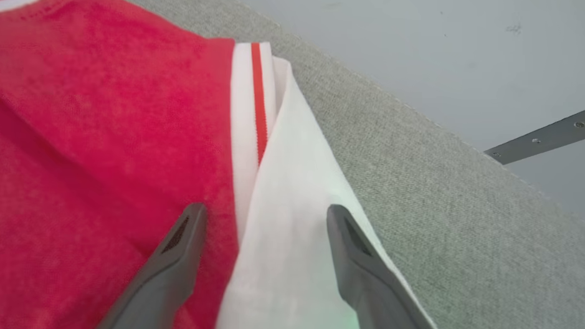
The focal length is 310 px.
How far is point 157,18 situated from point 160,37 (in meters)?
0.01

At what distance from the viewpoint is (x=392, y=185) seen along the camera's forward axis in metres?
0.15

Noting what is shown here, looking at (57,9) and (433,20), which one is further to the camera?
(433,20)

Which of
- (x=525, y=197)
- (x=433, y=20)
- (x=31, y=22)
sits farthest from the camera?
(x=433, y=20)

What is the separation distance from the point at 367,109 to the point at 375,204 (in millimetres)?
51

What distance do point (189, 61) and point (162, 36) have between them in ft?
0.07

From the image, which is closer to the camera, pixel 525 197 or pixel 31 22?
pixel 31 22

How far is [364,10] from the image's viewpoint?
11.91 inches

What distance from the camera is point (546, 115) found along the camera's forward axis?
1.069 ft

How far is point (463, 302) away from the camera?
13.4 cm

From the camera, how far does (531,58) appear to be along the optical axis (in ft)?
0.93

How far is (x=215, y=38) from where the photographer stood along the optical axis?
0.510ft

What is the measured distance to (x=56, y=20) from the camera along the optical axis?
13.1 centimetres

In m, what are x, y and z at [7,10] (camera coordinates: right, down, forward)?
(-0.129, -0.070, 0.122)

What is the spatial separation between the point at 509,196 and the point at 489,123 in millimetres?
228

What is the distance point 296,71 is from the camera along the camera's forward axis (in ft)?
0.52

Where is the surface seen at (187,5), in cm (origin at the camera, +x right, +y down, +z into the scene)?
(-5.5, -8.3, 15.4)

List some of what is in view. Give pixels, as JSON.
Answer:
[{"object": "metal bracket", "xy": [549, 138]}]
